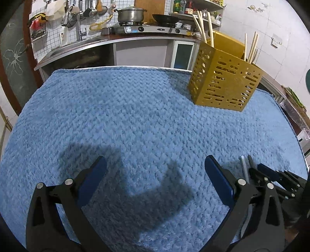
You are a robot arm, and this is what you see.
Of the sink @ (77, 43) and the spot at (177, 102), which is a longer way from the camera?
sink @ (77, 43)
Is the spot at (229, 163) or the spot at (151, 47) the nearer one?
spot at (229, 163)
I'm trying to figure out if the spot at (197, 107) or the spot at (77, 163) is closer to the camera. Which?
spot at (77, 163)
